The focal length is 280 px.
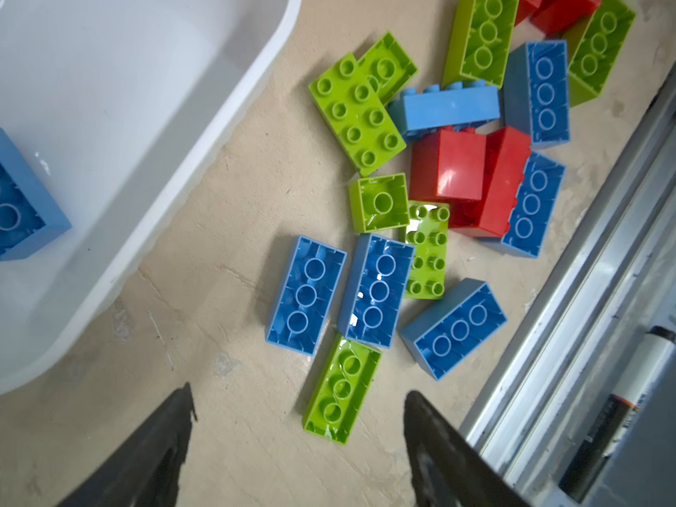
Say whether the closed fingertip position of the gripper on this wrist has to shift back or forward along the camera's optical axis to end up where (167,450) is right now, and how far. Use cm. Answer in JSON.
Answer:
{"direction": "back", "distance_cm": 2.1}

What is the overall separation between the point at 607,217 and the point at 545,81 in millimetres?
122

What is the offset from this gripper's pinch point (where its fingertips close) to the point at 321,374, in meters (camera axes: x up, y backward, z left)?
(-0.028, -0.099, -0.002)

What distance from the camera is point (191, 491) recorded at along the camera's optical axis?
0.595ft

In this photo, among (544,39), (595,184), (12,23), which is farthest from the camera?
(595,184)

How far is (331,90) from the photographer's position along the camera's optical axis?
0.547ft

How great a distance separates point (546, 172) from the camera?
22.0cm

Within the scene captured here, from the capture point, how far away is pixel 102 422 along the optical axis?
0.163 m

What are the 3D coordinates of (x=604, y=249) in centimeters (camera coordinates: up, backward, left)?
(0.3, -26.6, -21.4)

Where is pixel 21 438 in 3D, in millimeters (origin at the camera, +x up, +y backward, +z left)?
(-107, -150, 193)

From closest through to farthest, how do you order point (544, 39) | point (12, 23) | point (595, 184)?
1. point (12, 23)
2. point (544, 39)
3. point (595, 184)

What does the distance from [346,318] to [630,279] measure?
25.3 centimetres

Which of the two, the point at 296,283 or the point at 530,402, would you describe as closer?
the point at 296,283

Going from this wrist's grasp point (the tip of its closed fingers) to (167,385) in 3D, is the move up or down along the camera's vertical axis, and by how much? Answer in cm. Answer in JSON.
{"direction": "down", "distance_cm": 3.2}

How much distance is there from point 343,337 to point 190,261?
0.359 ft

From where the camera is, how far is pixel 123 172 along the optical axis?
0.507 feet

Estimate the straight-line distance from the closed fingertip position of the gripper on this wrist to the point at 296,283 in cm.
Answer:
8.9

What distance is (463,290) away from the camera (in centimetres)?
21.1

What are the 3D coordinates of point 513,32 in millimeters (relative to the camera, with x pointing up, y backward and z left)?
(155, -229, -130)

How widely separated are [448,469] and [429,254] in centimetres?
14.7

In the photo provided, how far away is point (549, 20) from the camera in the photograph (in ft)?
0.740

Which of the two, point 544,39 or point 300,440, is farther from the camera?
point 544,39

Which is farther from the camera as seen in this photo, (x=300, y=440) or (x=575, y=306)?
(x=575, y=306)

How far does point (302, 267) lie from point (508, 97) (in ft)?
0.617

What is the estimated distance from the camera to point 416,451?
0.092m

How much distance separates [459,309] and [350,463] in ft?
0.428

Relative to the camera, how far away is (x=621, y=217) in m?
0.269
